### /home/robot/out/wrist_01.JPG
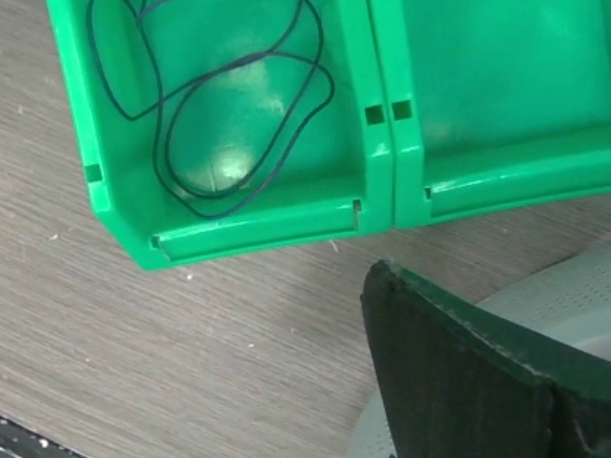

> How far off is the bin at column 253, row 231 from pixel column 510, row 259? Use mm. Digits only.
132
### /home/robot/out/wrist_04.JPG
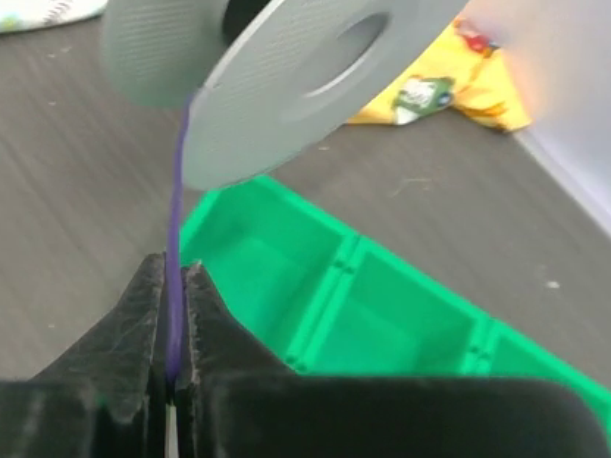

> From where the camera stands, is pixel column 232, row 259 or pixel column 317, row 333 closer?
pixel column 317, row 333
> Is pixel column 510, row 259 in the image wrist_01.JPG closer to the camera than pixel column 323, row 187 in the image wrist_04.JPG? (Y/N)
Y.
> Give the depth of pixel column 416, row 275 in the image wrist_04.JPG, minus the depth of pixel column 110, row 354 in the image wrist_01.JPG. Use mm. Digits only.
179
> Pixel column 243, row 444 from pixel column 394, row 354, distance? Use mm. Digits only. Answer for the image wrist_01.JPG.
251
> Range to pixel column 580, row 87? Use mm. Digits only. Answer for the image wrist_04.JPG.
710
